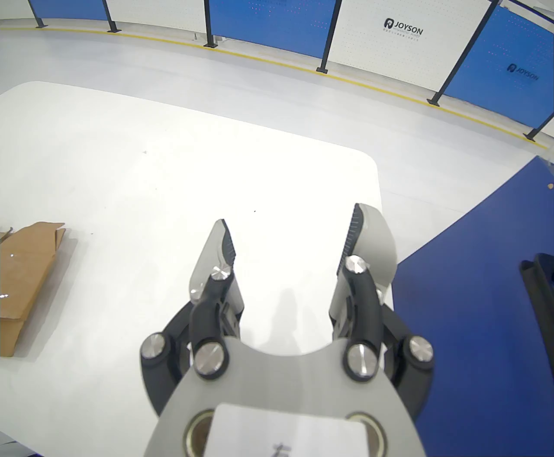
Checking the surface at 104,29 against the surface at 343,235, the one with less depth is the surface at 343,235.
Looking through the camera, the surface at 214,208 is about 13.6in away.
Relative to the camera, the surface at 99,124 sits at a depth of 16.7in.
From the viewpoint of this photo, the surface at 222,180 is 15.2in away.
